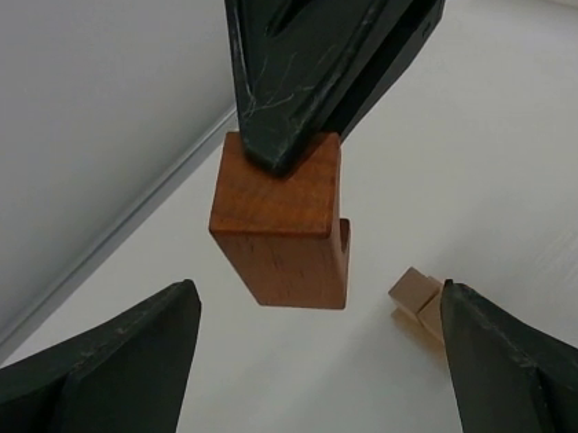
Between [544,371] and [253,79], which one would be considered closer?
[544,371]

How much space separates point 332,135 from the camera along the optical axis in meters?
0.137

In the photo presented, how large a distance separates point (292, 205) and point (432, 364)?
33.9 cm

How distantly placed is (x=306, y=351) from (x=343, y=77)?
0.380m

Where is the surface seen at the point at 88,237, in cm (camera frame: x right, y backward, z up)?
(-25.3, -71.1, -2.7)

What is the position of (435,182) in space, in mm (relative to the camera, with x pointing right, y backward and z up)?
(141, -509, 33)

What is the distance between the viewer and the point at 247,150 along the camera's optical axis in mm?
131

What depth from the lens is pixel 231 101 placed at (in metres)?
0.740

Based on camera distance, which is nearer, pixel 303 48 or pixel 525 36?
pixel 303 48

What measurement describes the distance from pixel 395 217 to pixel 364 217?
3.2cm

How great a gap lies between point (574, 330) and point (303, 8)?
35.9 cm

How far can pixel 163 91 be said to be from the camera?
675 millimetres

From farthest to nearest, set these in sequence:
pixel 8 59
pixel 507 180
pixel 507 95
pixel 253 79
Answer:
pixel 8 59 → pixel 507 95 → pixel 507 180 → pixel 253 79

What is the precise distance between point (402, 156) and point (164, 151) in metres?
0.328

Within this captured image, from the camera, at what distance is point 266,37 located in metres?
0.137

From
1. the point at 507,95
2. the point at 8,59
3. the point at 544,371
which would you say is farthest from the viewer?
the point at 8,59

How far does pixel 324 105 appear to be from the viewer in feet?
0.432

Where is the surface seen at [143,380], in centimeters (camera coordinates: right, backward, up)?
(-3.0, -11.5, -3.4)

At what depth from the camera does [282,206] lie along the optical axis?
0.425ft

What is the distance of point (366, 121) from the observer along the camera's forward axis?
1.912ft

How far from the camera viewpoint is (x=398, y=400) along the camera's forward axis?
0.423 meters

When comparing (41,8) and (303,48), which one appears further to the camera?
(41,8)

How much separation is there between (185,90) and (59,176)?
0.592 ft
